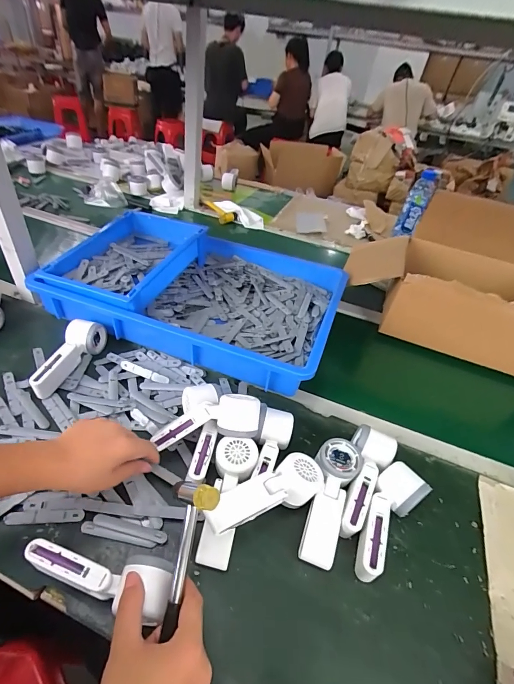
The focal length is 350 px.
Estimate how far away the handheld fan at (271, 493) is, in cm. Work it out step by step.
Opposite edges: (211, 528), (319, 466)
Actual size ≈ 16.2 cm
Apparent size = sqrt((319 - 211)^2 + (528 - 466)^2) = 125 px
Distance = focal length * actual size / apparent size = 350 * 16.2 / 125 = 45.4 cm
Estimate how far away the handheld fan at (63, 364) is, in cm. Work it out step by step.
Opposite edges: (30, 387), (101, 325)
Actual size ≈ 16.6 cm
Apparent size = sqrt((101 - 30)^2 + (387 - 325)^2) = 94 px
Distance = focal length * actual size / apparent size = 350 * 16.6 / 94 = 61.8 cm
